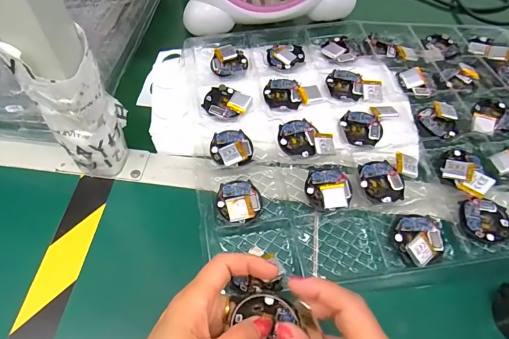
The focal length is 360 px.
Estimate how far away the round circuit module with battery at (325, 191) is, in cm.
34.1
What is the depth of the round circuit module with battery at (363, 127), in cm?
37.1
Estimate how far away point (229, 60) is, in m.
0.417
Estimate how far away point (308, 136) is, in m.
0.361
